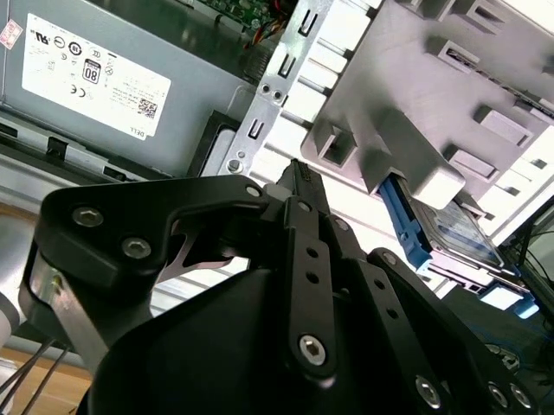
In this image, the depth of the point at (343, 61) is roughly 12.9 inches.
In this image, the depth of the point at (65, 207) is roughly 3.0 inches.
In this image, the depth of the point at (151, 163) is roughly 8.6 inches.
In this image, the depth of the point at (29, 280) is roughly 3.2 inches.
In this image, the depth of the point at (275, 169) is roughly 15.5 inches.
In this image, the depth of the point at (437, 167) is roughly 9.1 inches.
